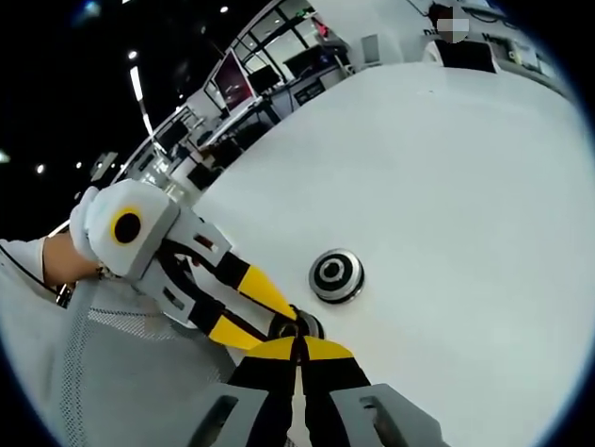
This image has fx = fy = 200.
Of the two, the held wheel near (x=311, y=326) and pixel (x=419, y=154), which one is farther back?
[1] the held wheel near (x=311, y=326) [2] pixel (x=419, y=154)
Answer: [2]
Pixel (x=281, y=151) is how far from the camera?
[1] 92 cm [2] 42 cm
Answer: [2]
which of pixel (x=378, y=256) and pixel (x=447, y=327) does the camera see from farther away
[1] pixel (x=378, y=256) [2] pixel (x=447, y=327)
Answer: [1]
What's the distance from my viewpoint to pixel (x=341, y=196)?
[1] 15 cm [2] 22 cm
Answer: [2]
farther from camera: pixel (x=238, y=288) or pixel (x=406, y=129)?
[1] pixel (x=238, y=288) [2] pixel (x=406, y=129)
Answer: [2]
